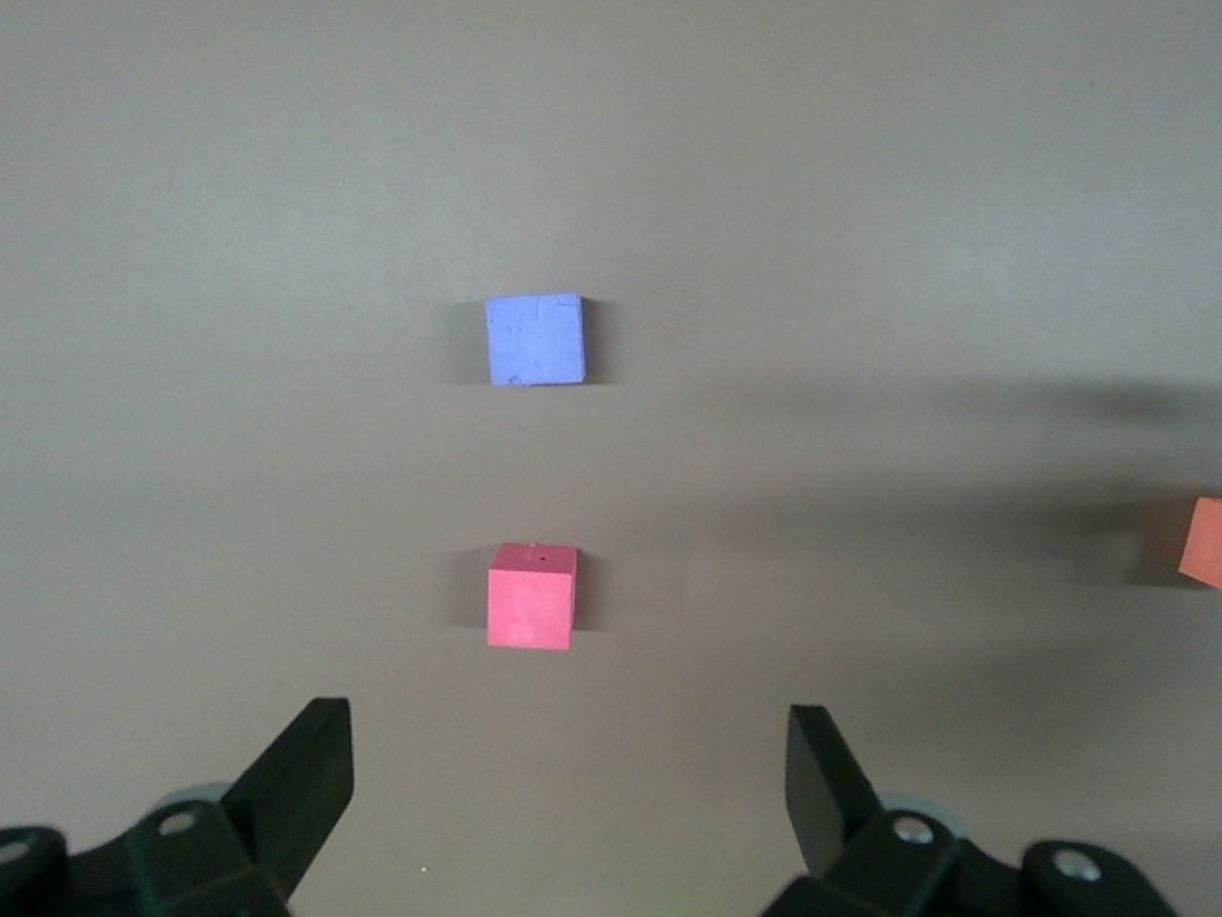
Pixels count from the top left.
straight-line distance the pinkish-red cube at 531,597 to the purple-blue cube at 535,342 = 17.9 cm
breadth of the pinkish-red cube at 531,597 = 6.3 cm
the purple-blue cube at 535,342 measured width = 6.3 cm
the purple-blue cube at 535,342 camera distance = 49.2 cm
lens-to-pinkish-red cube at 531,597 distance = 52.8 cm
